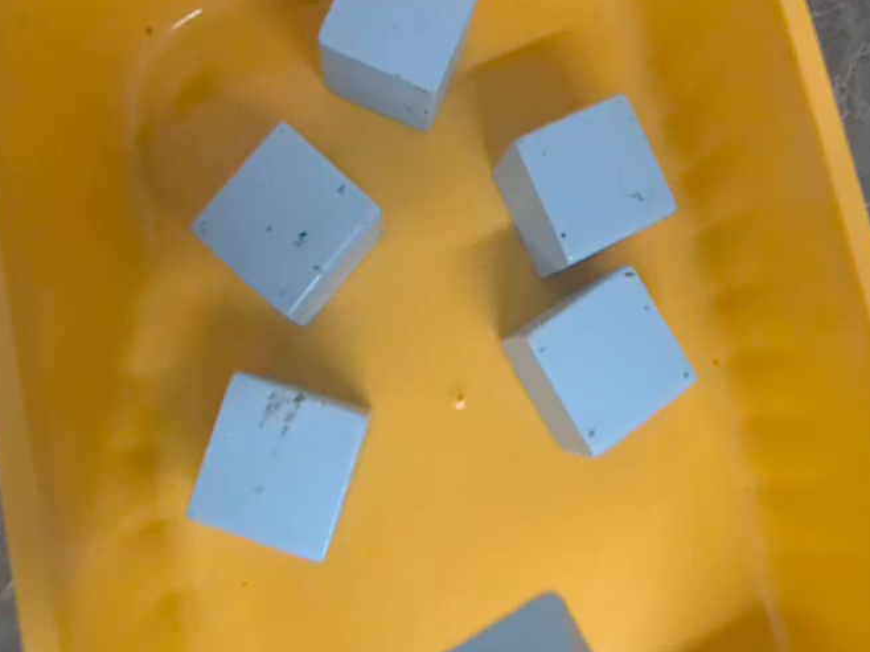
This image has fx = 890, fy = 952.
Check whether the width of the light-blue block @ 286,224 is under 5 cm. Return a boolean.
true
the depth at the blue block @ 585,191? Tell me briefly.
It's roughly 20 cm from the lens.
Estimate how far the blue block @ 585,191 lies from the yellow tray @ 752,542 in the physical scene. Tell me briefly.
Straight line: 10 cm.
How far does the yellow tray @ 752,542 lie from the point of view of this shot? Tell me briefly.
23 cm.
